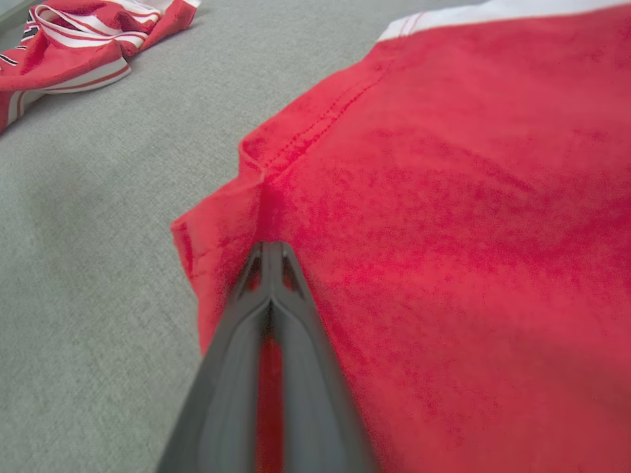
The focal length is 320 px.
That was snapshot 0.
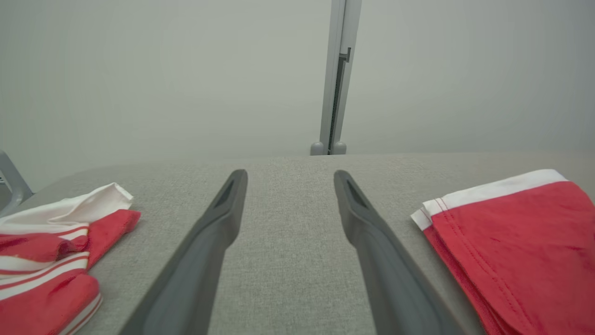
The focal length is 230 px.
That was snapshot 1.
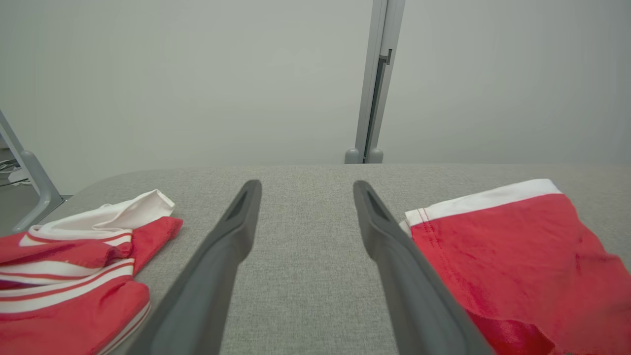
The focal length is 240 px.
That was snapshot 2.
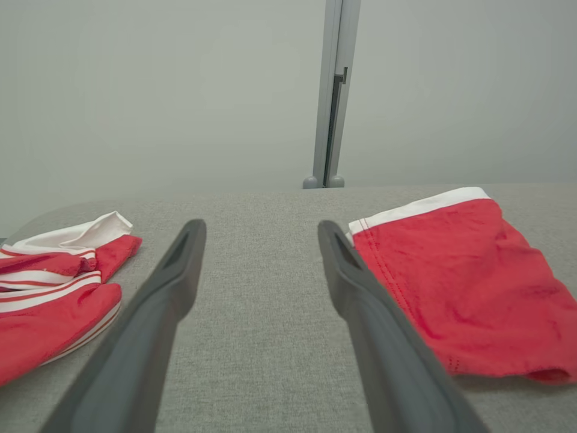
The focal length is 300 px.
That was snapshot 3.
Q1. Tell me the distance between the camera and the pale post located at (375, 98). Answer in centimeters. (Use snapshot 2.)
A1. 62.9

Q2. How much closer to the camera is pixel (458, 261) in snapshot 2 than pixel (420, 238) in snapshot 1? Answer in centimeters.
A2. 4.0

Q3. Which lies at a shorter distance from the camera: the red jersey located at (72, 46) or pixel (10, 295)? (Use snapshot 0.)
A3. pixel (10, 295)

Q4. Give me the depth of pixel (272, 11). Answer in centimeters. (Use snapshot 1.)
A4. 50.8

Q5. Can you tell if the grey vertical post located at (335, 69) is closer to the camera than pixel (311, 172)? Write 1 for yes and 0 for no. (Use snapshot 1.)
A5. 0

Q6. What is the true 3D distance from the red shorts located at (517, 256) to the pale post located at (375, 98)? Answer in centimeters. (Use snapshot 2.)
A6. 52.6

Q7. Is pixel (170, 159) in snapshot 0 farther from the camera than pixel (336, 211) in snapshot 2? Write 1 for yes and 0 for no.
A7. 0

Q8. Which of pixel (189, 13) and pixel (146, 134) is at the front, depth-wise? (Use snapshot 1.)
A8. pixel (189, 13)

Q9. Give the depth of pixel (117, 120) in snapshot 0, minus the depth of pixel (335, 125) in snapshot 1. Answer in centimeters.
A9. -45.6

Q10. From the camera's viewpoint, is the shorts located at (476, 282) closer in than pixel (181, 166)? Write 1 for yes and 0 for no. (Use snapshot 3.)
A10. 1

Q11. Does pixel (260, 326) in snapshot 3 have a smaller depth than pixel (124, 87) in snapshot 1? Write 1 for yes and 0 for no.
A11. 1

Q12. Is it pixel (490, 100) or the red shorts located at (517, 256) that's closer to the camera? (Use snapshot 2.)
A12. red shorts located at (517, 256)

